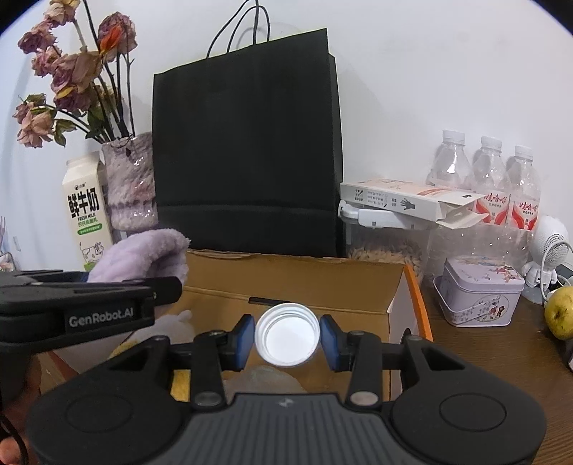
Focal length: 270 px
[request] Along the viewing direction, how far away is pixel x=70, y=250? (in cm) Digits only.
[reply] 65.7
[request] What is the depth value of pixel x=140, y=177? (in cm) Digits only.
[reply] 33.6
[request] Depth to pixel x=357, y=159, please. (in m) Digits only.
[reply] 0.354
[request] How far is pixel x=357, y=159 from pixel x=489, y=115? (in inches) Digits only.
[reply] 8.8
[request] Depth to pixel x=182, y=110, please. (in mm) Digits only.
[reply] 282
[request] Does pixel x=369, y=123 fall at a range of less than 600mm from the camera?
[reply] yes
